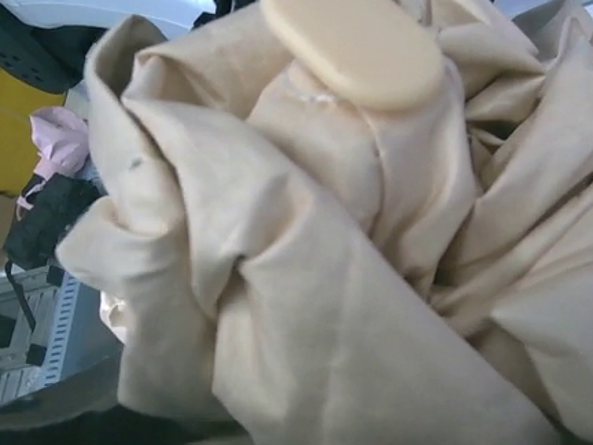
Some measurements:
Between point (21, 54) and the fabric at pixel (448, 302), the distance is 39.7 cm.
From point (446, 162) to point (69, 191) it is 90.3 cm.
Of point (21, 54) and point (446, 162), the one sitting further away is point (21, 54).
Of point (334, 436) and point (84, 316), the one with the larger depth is point (84, 316).
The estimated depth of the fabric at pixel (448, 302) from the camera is 7.5 cm.
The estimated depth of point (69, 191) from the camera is 88.8 cm.
